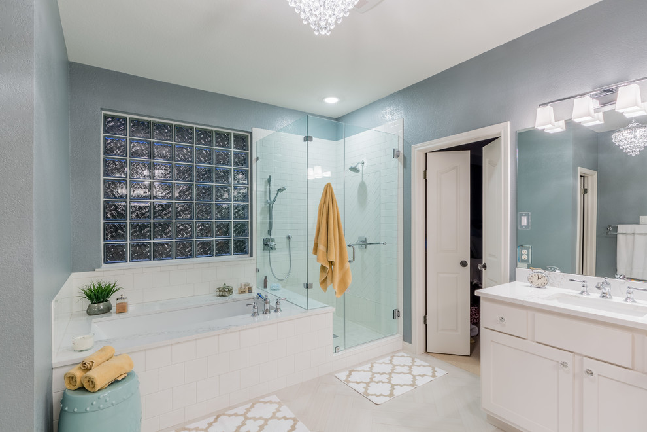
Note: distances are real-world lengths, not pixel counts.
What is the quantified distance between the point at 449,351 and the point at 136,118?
380 centimetres

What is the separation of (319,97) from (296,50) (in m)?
1.02

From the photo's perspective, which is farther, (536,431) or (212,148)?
(212,148)

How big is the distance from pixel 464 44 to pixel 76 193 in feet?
11.1

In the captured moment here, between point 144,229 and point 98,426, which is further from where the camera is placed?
point 144,229

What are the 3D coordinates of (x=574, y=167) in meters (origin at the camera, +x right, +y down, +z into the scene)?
(1.67, -0.32, 2.11)

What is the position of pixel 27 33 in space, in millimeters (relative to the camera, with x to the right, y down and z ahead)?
(-1190, -733, 1274)

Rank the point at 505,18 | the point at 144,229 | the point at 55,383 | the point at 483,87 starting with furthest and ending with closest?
the point at 144,229 → the point at 483,87 → the point at 505,18 → the point at 55,383

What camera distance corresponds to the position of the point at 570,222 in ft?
6.95

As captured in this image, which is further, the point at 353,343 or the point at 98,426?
the point at 353,343

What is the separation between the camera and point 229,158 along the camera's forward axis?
356 centimetres

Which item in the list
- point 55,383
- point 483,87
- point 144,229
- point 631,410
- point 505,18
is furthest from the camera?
point 144,229

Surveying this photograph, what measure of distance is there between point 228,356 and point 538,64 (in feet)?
10.0

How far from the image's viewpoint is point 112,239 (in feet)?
9.71

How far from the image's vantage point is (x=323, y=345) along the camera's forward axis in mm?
2789

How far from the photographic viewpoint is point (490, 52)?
99.6 inches

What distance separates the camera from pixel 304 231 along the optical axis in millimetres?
2855

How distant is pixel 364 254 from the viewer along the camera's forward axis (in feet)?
10.3

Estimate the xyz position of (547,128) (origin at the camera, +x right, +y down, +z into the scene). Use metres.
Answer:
(1.55, -0.61, 2.20)

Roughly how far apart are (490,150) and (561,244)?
99 cm

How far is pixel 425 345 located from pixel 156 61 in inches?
142

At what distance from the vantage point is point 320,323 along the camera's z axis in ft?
9.10

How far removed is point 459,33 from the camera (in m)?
2.29
